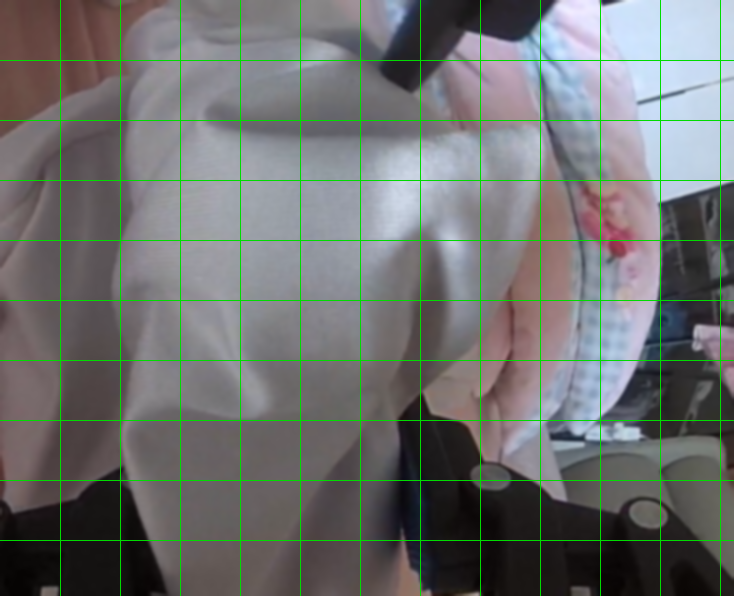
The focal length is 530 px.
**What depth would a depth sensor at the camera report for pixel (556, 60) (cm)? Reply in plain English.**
Looks like 68.7 centimetres.

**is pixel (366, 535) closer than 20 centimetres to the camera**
yes

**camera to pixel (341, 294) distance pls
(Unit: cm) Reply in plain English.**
Looks like 7.4 centimetres.

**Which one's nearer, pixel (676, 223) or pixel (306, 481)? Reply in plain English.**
Pixel (306, 481) is nearer the lens.

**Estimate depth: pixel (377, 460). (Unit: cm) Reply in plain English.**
The camera is 9.3 centimetres from pixel (377, 460).

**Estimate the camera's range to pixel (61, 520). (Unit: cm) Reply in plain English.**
It's 7.0 centimetres away.

